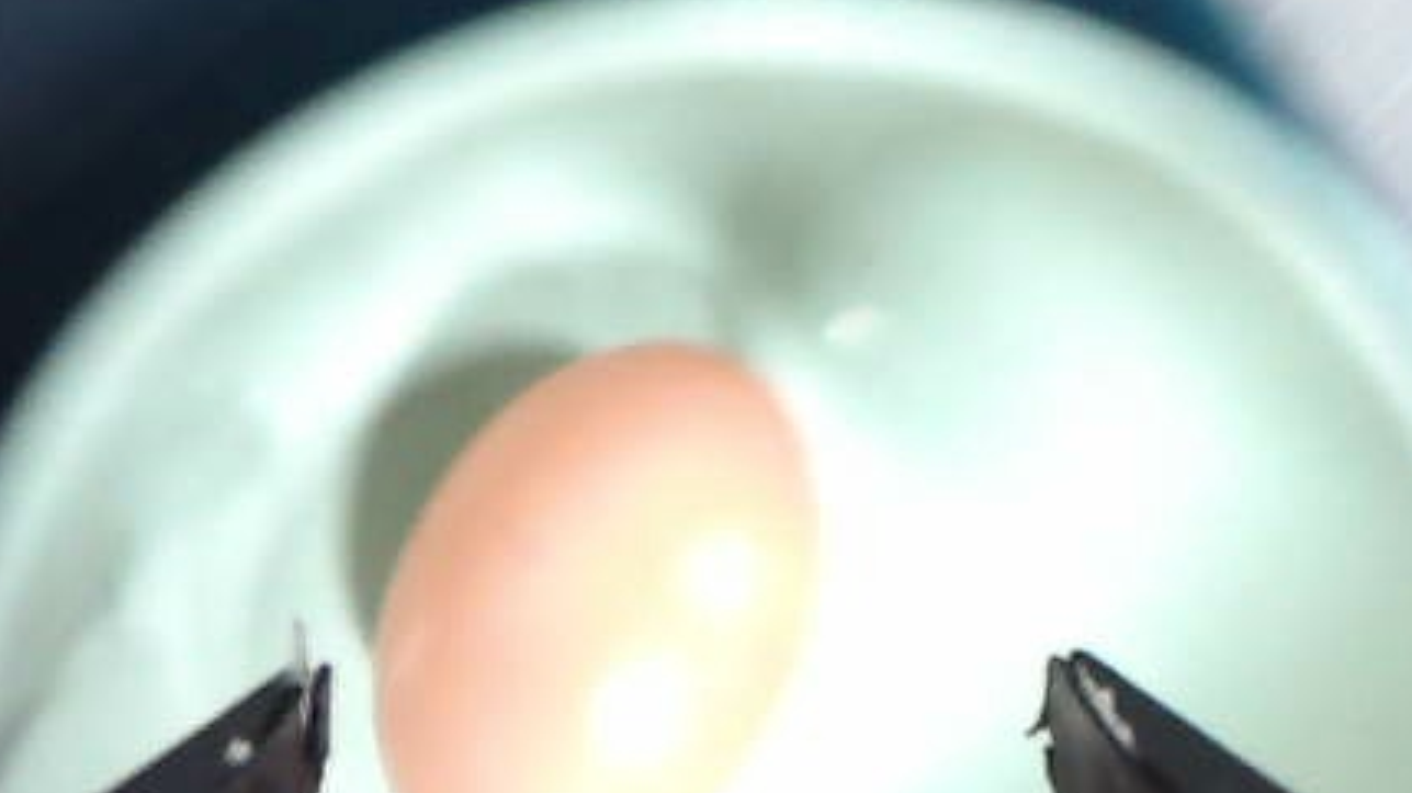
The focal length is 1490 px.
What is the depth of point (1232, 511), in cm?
15.1
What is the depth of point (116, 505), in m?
0.131
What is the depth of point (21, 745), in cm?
12.7
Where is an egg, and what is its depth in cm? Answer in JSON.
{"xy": [590, 626], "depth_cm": 14.8}
